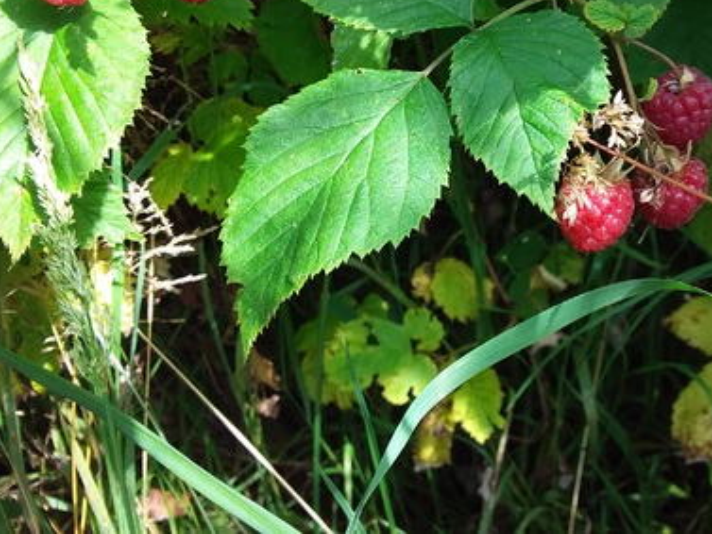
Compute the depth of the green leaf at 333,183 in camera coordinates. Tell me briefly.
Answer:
Maybe 372 millimeters.
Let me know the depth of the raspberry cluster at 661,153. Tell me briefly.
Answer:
Looks like 380 millimeters.
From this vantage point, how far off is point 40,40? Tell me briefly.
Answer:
The camera is 386 millimeters from point 40,40.
